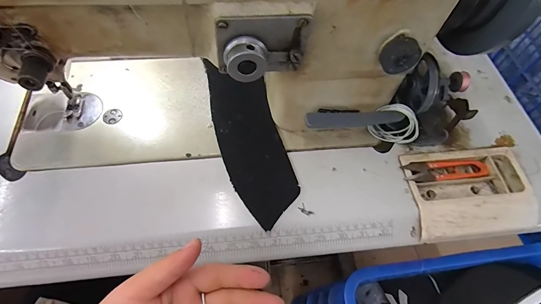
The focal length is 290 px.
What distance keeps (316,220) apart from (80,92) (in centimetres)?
35.3

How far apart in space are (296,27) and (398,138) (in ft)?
0.706

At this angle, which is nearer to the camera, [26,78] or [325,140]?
[26,78]

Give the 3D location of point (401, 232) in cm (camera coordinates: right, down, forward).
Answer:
(15.3, 9.5, 34.9)

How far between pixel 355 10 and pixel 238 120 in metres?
0.195

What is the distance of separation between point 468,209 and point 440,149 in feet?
0.267

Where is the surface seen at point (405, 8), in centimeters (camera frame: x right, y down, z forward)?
(11.4, -12.1, 25.8)

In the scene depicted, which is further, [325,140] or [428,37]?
[325,140]

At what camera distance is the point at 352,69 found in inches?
12.26

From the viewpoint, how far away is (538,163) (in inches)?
15.32

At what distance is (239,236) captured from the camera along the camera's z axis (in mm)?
321

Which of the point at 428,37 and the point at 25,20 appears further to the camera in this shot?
the point at 428,37

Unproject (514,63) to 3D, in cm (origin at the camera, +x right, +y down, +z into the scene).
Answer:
(87.7, -31.9, 111.5)

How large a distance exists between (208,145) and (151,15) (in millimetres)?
168

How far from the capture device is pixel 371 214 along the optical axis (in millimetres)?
343

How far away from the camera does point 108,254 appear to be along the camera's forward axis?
304mm

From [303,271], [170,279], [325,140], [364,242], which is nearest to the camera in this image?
[170,279]

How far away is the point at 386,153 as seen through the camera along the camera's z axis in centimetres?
38.3

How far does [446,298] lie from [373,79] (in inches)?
17.20

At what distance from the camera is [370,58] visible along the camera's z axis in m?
0.300

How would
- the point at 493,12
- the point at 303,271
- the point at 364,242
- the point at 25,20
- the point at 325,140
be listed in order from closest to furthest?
the point at 25,20 → the point at 493,12 → the point at 364,242 → the point at 325,140 → the point at 303,271

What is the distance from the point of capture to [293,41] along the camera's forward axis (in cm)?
26.4

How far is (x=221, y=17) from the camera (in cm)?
23.5
